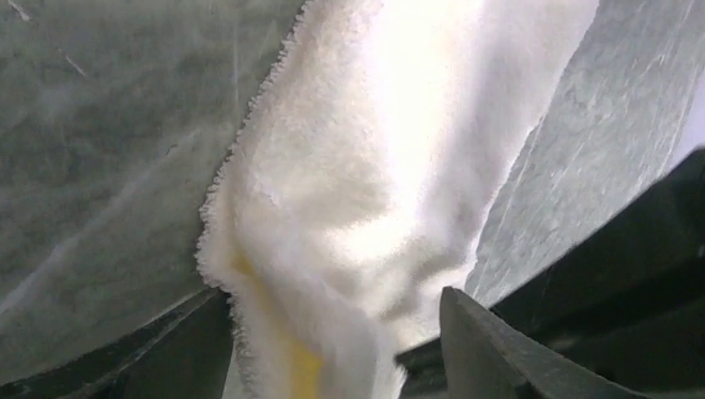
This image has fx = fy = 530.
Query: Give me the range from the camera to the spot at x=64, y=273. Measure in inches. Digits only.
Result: 4.9
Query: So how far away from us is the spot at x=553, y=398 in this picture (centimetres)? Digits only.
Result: 7.1
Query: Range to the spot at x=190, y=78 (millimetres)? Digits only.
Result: 134
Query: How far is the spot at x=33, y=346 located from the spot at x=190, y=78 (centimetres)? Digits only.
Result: 7.4
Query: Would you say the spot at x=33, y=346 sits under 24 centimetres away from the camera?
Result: yep
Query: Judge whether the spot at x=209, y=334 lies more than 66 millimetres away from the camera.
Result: yep
